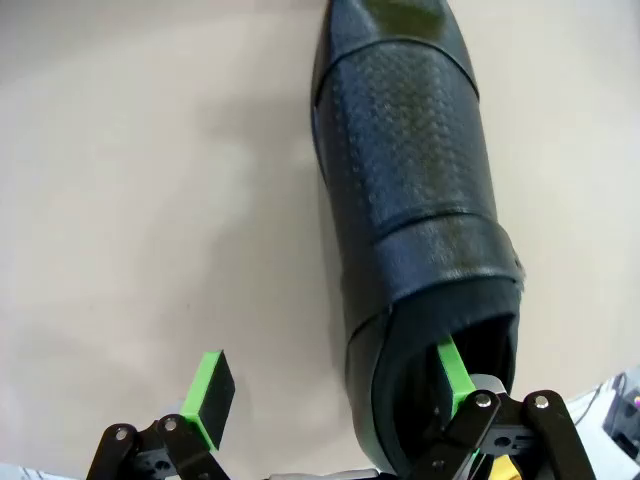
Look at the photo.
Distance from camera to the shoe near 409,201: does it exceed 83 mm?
Yep.
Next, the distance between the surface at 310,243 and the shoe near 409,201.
75 mm.
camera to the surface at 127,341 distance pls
185 mm.
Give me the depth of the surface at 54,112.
146 mm.
